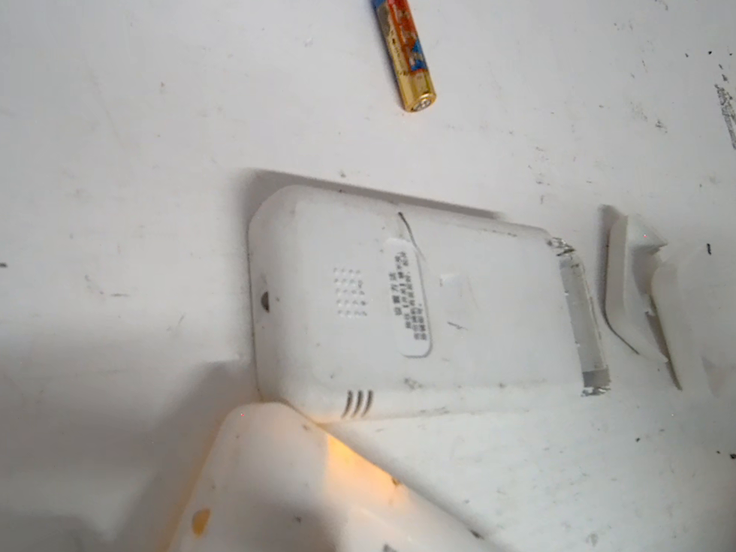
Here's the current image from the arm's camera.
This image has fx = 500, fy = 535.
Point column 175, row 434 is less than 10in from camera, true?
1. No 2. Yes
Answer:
2. Yes
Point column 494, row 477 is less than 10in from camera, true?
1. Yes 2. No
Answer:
1. Yes
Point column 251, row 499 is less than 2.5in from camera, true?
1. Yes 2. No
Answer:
2. No
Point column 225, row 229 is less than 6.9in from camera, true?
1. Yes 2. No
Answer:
1. Yes
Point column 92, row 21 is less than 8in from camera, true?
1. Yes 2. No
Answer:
1. Yes
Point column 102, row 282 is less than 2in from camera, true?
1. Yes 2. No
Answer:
2. No
